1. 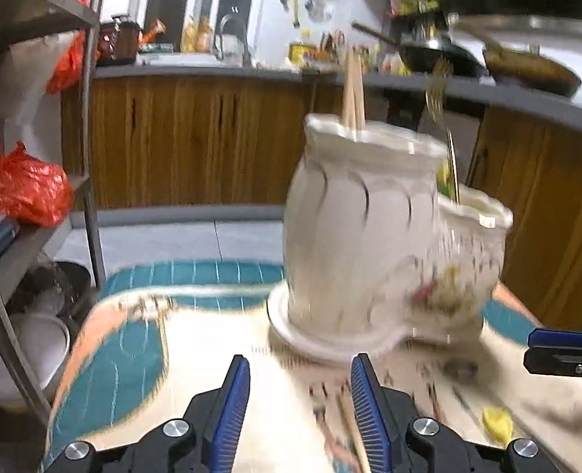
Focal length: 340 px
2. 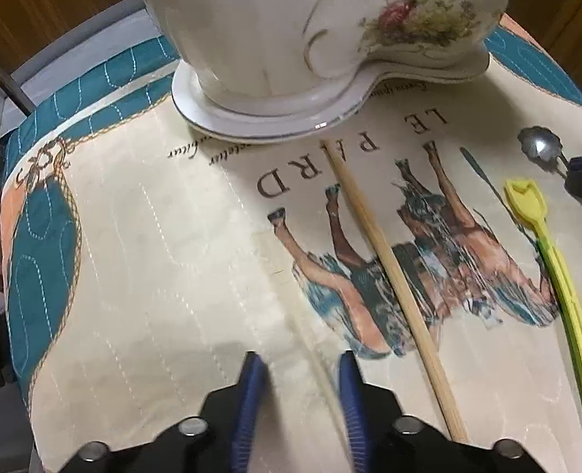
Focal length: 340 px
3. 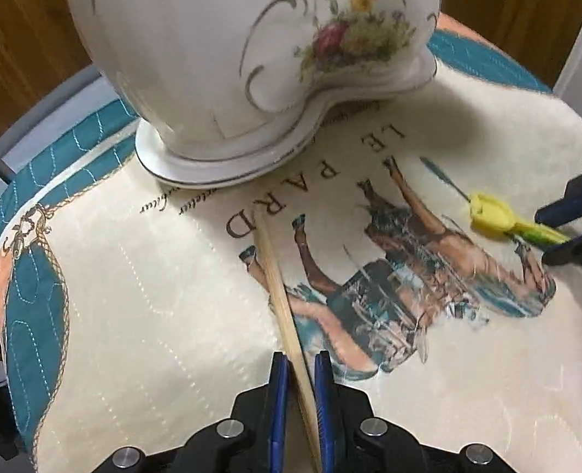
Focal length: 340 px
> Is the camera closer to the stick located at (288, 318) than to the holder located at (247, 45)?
no
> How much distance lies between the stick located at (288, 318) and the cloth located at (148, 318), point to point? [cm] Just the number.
6.2
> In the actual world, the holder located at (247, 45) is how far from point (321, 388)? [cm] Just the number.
11.0
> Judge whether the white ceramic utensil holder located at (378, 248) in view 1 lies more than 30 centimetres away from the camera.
no
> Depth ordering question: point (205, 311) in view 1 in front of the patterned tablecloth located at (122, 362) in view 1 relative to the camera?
no
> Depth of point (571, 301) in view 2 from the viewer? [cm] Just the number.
11.4
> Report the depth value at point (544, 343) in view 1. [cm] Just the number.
17.0
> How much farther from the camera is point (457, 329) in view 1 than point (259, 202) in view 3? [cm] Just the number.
7.0
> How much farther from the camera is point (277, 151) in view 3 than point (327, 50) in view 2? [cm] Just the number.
4.1
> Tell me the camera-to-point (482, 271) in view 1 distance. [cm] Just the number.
20.0
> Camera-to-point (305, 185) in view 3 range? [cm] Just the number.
16.2
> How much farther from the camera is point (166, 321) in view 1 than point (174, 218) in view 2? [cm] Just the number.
8.3
